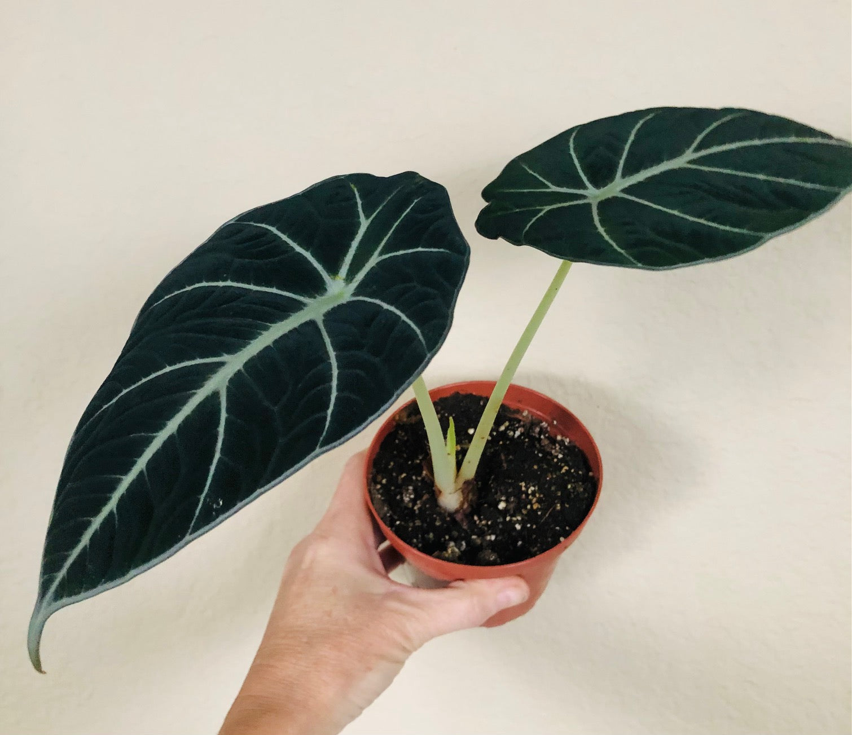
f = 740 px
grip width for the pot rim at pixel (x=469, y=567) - 11 cm
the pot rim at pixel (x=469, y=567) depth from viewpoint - 34 cm
